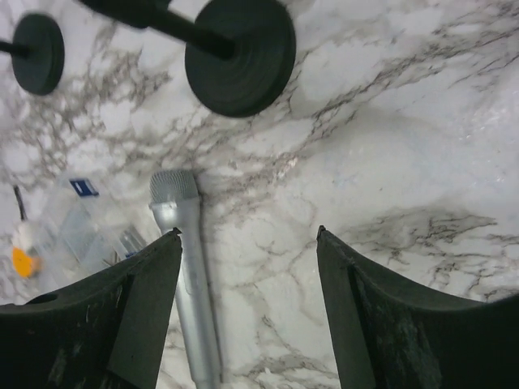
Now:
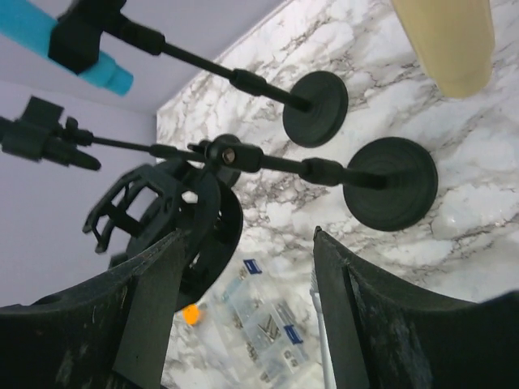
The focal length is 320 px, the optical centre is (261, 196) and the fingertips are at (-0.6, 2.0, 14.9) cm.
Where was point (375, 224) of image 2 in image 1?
[225, 107]
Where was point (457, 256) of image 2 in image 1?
[318, 136]
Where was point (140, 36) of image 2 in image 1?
out of view
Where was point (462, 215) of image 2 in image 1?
[323, 83]
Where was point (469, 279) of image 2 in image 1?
[330, 161]
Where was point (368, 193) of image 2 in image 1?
[215, 65]
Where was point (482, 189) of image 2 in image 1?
[345, 47]
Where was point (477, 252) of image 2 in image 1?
[338, 127]
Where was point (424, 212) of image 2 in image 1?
[282, 87]
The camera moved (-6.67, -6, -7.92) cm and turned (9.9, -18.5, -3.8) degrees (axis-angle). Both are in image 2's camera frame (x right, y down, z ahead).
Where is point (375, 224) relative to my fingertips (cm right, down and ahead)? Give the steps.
Same point in image 1: (225, 107)
Lens distortion: small
Corrected for the turn = (225, 107) rotated by (-9.9, 18.5, 3.8) degrees = (333, 165)
Disparity in y = 165 − 224 = -59 px
Pixels from centre = 165 − 196 = -31 px
Depth = (focal length × move down − pixels from centre × move ahead) / disparity = (320 × (-6) − (-31) × (-7.92)) / (-59) = (-1920 − 245.52) / (-59) = -2165.52 / (-59) = 36.7 cm
Right of the camera = (x − centre x) × depth / focal length = (375 − 261) × 36.7 / 320 = 13.1 cm
Down from the camera = (y − centre y) × depth / focal length = (224 − 196) × 36.7 / 320 = 3.2 cm
Offset = (right, down, depth) − fingertips = (13.1, 3.2, 36.7) − (-0.6, 2.0, 14.9) = (13.7, 1.2, 21.8) cm
If I closed now, would that point be between the fingertips? no
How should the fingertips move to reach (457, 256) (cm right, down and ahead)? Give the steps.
Same point in image 1: (318, 136)
Lens distortion: small
Corrected for the turn = (318, 136) rotated by (-9.9, 18.5, 3.8) degrees = (436, 197)
Disparity in y = 197 − 256 = -59 px
Pixels from centre = 197 − 196 = 1 px
Depth = (focal length × move down − pixels from centre × move ahead) / disparity = (320 × (-6) − 1 × (-7.92)) / (-59) = (-1920 − (-7.92)) / (-59) = -1912.08 / (-59) = 32.4 cm
Right of the camera ≈ 20.1 cm
Down from the camera ≈ 6.2 cm
Offset = (right, down, depth) − fingertips = (20.1, 6.2, 32.4) − (-0.6, 2.0, 14.9) = (20.7, 4.2, 17.5) cm
If I closed now, would that point be between the fingertips? no
